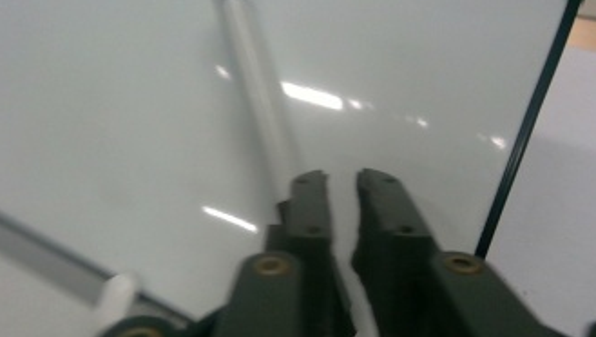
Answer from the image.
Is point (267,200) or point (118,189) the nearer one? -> Point (267,200)
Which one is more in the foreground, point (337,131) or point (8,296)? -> Point (337,131)
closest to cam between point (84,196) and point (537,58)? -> Point (537,58)
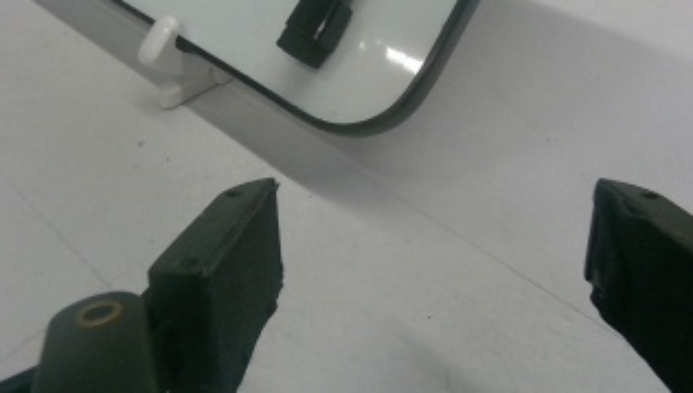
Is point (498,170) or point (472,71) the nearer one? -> Point (498,170)
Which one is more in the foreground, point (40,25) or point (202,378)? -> Point (202,378)
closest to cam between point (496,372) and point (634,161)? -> Point (496,372)
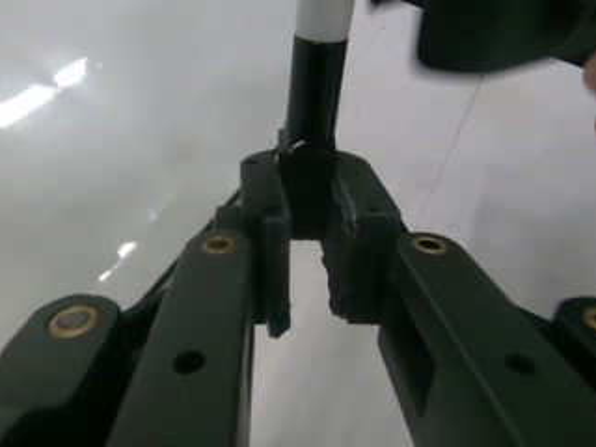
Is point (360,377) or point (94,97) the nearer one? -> Point (360,377)
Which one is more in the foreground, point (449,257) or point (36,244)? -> Point (449,257)
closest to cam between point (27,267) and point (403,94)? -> Point (27,267)
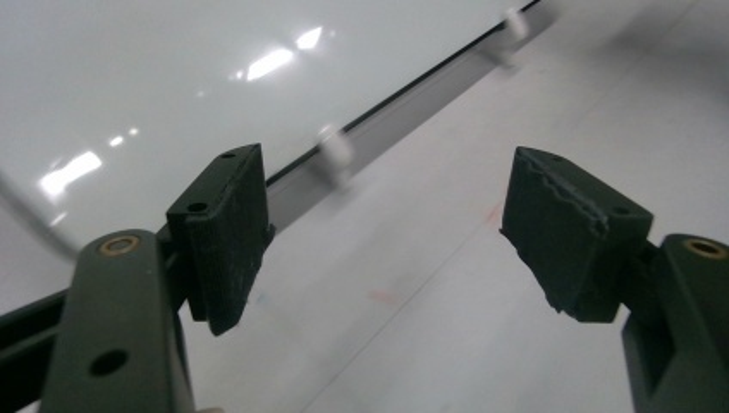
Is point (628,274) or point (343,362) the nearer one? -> Point (628,274)
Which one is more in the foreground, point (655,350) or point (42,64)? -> Point (655,350)
